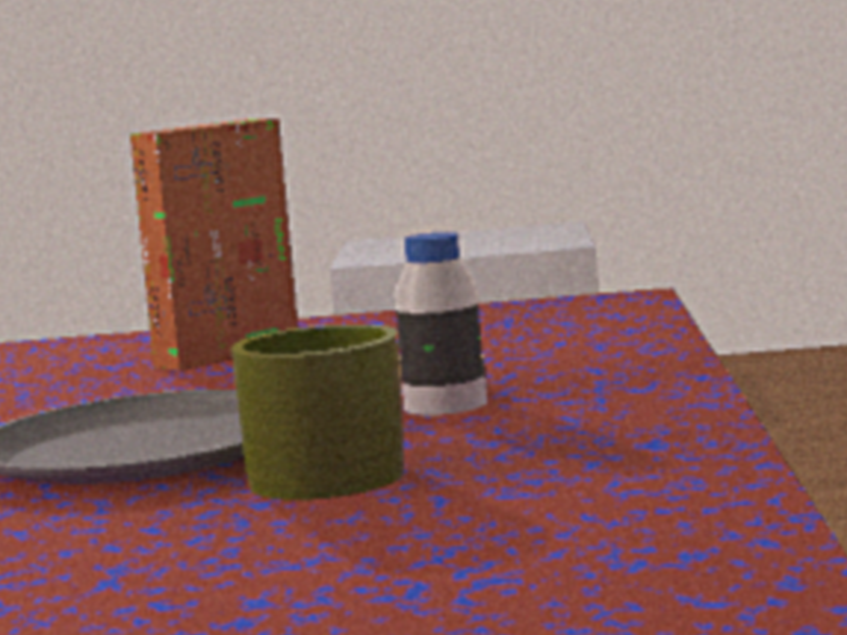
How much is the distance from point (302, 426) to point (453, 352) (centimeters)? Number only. 17.5
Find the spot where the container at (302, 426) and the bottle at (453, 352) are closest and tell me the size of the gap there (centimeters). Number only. 9.4
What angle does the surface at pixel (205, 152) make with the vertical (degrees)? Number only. 0
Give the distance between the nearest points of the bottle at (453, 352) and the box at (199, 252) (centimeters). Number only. 21.9
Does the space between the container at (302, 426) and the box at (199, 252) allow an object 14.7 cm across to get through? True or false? true
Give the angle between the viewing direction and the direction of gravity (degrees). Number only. 81
